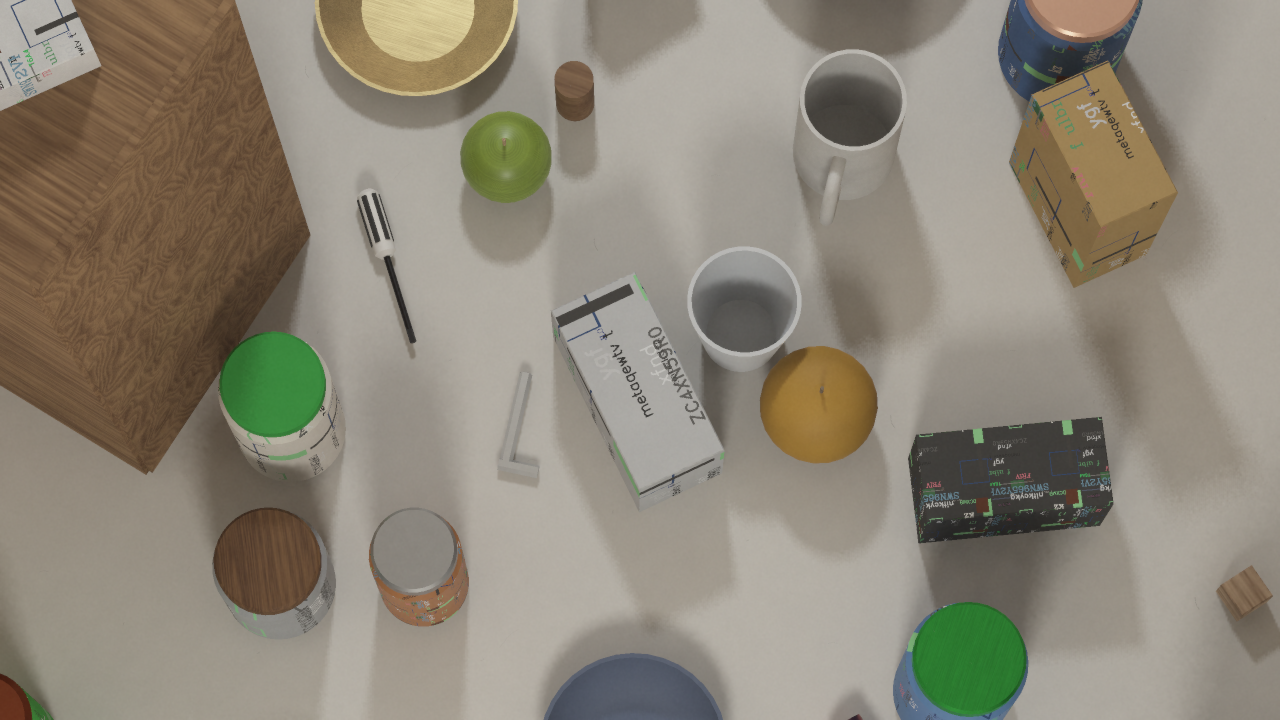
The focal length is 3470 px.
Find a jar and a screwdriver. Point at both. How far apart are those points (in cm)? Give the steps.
Jar: pixel (961, 666), depth ≈ 223.6 cm
Screwdriver: pixel (382, 244), depth ≈ 244.1 cm
Offset in the image plane ≈ 47.8 cm
Depth offset = 244.1 - 223.6 = 20.5 cm
Distance = √(offset in the image plane² + depth offset²) = √(47.8² + 20.5²) = 52.0 cm
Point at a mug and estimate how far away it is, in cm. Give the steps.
Pixel: (848, 126)
Edges: (833, 219), (861, 50)
Apparent span = √((861 - 833)² + (219 - 50)²) = 171 px
Real span ≈ 11.8 cm
Distance = focal length × real span / apparent span = 3470 × 11.8 / 171 = 239.5 cm
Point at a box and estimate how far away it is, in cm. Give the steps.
Pixel: (1010, 480)
Edges: (912, 489), (1108, 470)
Apparent span = √((1108 - 912)² + (489 - 470)²) = 197 px
Real span ≈ 13.2 cm
Distance = focal length × real span / apparent span = 3470 × 13.2 / 197 = 232.5 cm
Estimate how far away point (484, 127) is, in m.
2.422
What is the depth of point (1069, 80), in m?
2.329
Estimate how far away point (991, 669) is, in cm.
223.5
